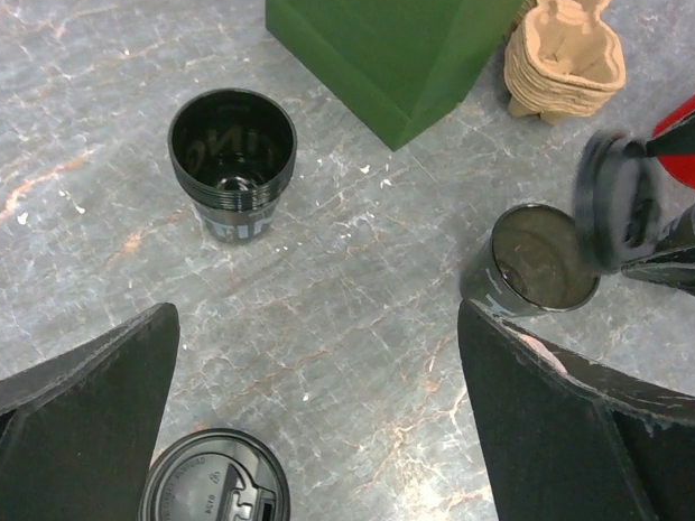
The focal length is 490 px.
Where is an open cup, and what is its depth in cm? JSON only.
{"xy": [232, 161], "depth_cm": 41.6}
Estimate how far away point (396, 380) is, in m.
0.41
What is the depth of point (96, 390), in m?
0.09
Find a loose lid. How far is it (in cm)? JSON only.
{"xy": [215, 481], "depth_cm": 30.5}
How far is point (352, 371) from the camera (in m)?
0.41
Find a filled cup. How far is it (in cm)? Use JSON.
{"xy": [531, 268], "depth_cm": 41.1}
